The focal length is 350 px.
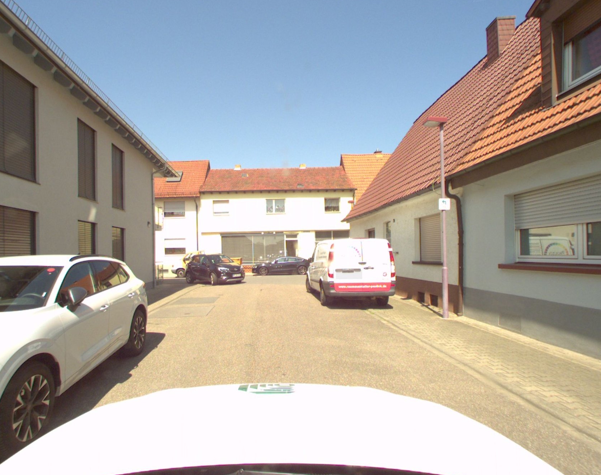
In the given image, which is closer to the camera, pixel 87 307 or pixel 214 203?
pixel 87 307

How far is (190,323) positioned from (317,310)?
3.25 meters

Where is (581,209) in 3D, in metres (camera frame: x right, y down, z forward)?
(4.20, -0.40, 5.82)

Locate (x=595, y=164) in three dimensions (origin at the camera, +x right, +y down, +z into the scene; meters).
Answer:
(4.05, -1.00, 5.40)

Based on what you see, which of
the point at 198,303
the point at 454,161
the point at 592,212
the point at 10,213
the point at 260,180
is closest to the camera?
the point at 592,212

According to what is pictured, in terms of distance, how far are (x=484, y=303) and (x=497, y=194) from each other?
7.30 ft

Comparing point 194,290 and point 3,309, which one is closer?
point 3,309

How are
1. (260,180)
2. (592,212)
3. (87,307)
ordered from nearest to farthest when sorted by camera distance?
1. (87,307)
2. (592,212)
3. (260,180)

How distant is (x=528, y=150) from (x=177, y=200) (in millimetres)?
25244

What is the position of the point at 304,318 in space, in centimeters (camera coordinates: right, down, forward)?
(6, 185, 802)

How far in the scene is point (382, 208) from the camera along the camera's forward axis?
1328 cm

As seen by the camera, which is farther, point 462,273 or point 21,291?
point 462,273

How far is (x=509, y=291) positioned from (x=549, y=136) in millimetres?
2870

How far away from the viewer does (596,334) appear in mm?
5271

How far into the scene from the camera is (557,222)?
245 inches

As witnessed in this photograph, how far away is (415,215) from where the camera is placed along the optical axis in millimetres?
11116

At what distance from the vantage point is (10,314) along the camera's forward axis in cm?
271

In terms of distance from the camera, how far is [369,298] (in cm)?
955

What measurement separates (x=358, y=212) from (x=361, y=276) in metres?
7.99

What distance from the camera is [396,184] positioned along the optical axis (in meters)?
13.4

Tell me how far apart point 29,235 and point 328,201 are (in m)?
23.6

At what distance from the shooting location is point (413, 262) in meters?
11.1

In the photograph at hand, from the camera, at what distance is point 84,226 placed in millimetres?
9641
